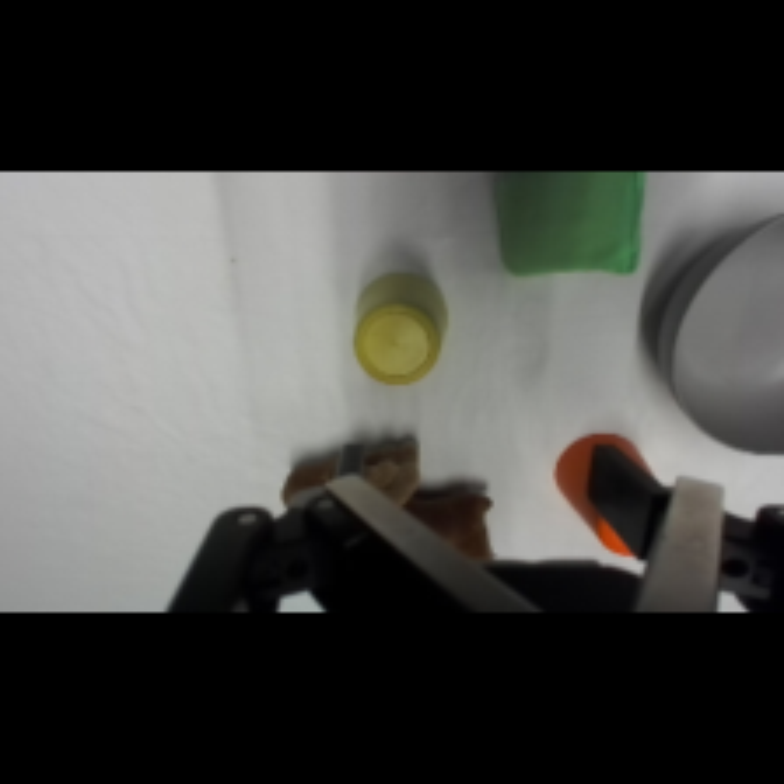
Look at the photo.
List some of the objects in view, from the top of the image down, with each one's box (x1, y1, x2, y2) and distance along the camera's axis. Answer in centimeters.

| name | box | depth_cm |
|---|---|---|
| green block | [497, 172, 644, 276] | 28.5 |
| gray bowl | [658, 217, 784, 455] | 34.1 |
| yellow cylinder | [354, 273, 448, 385] | 26.6 |
| brown object | [284, 441, 494, 560] | 37.6 |

